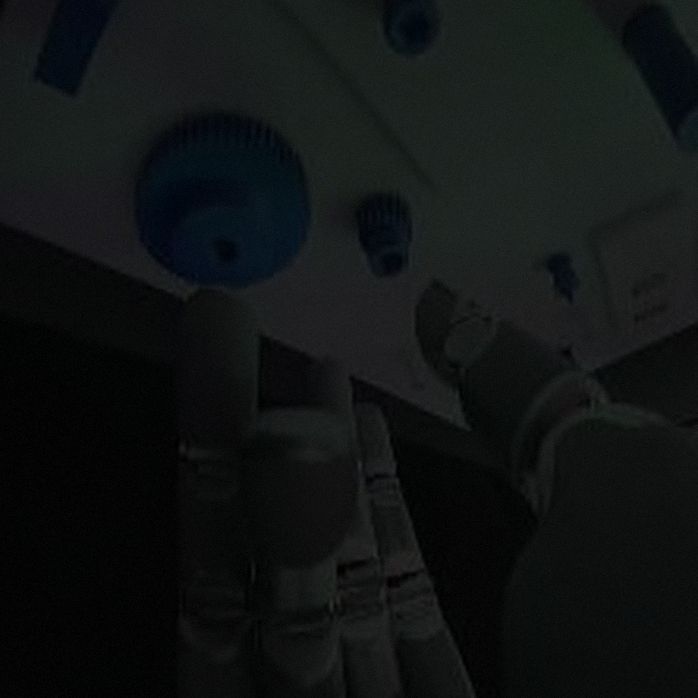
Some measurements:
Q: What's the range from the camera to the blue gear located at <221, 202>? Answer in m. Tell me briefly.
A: The camera sees the blue gear located at <221, 202> at a depth of 0.140 m.
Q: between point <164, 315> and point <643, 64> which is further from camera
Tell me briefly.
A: In this photo, of point <164, 315> and point <643, 64>, the more distant one is point <164, 315>.
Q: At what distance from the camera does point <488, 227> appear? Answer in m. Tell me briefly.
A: Measured from the camera, point <488, 227> is 0.193 m away.
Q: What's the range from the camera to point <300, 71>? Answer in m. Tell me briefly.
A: Point <300, 71> is at a depth of 0.131 m.
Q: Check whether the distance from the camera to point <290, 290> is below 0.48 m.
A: yes
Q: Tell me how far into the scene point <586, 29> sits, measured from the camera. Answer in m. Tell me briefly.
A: The range from the camera to point <586, 29> is 0.111 m.
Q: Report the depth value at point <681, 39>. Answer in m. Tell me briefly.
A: Point <681, 39> appears at a camera distance of 0.093 m.
